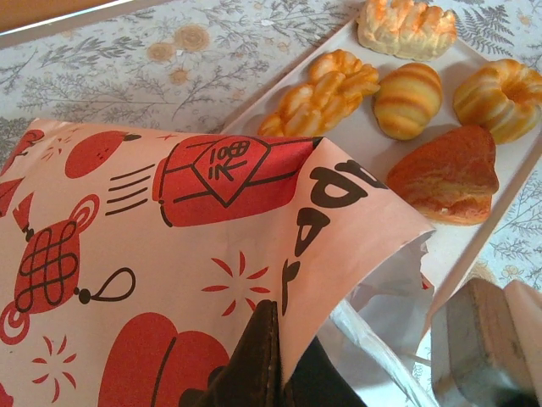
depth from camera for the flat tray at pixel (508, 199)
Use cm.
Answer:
35.3 centimetres.
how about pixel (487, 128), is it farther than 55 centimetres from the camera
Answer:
No.
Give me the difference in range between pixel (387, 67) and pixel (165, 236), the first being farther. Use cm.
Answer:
23.7 centimetres.
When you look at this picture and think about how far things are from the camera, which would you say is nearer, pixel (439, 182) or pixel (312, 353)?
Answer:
Pixel (312, 353).
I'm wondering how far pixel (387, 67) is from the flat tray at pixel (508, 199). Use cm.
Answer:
20.1 centimetres.
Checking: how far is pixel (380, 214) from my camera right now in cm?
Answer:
9.2 centimetres.
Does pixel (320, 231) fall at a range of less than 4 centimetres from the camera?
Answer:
No.
